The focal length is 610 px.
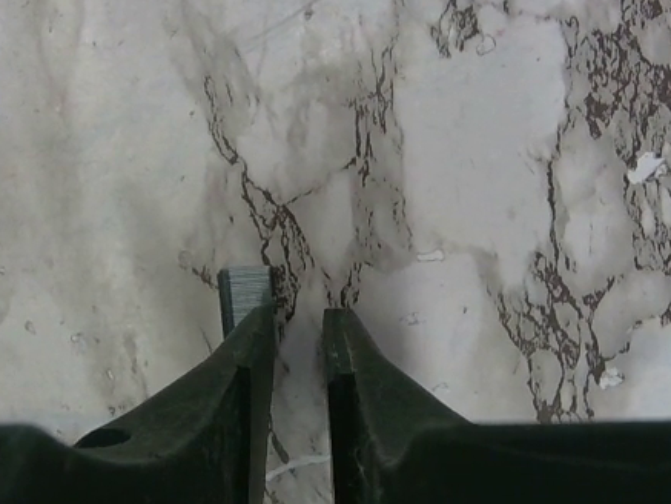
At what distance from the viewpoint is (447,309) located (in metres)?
0.155

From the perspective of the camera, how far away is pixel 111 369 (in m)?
0.155

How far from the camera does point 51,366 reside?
0.154 meters

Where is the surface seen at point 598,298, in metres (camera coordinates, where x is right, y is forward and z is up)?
(0.068, 0.157, -0.012)

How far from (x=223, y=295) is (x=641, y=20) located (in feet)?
0.397

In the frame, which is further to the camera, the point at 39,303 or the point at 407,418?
the point at 39,303

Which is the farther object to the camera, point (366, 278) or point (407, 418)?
point (366, 278)

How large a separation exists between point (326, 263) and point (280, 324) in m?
0.020

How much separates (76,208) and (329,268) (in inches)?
2.52

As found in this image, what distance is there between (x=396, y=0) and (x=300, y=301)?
7.6 cm

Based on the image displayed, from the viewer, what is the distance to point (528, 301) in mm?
156

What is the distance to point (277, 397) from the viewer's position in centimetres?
15.8

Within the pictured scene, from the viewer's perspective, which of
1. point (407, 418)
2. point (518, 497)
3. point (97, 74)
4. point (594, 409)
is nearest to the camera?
point (518, 497)

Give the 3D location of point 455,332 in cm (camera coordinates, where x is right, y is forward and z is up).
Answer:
(3.1, 15.7, -2.1)

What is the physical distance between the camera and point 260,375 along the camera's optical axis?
0.112 meters

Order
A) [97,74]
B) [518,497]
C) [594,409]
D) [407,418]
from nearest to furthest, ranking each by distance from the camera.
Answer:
[518,497]
[407,418]
[97,74]
[594,409]

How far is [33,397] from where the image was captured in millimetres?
156

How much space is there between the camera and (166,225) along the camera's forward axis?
0.148 m

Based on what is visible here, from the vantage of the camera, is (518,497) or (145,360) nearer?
(518,497)

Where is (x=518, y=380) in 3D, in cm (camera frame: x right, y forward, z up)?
(4.8, 16.0, -3.4)

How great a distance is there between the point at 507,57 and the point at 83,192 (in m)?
0.107

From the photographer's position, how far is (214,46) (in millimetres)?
140

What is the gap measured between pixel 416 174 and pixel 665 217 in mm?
65
